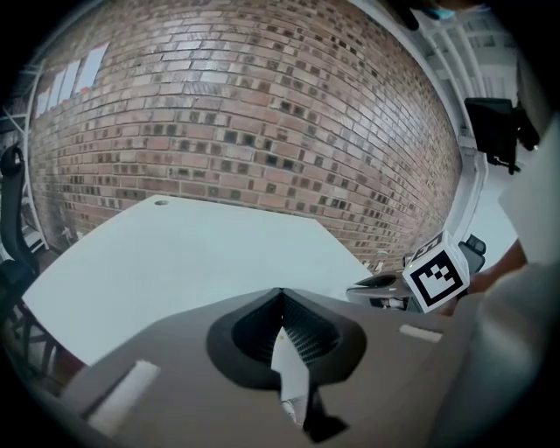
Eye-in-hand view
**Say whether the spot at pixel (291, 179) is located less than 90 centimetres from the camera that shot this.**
yes

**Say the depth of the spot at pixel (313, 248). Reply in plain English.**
Looking through the camera, the spot at pixel (313, 248) is about 39.7 centimetres away.

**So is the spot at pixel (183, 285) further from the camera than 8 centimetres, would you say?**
yes

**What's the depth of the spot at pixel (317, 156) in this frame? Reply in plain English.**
The distance between the camera and the spot at pixel (317, 156) comes out to 56.6 centimetres.

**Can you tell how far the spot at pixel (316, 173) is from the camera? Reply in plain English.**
In camera coordinates, the spot at pixel (316, 173) has a depth of 60.2 centimetres.

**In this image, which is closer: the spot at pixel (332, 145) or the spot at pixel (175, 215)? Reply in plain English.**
Checking the spot at pixel (332, 145) against the spot at pixel (175, 215), the one with less depth is the spot at pixel (175, 215).

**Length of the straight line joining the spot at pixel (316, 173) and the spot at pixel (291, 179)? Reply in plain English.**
Measured in 3D, the distance from the spot at pixel (316, 173) to the spot at pixel (291, 179) is 12.8 centimetres.

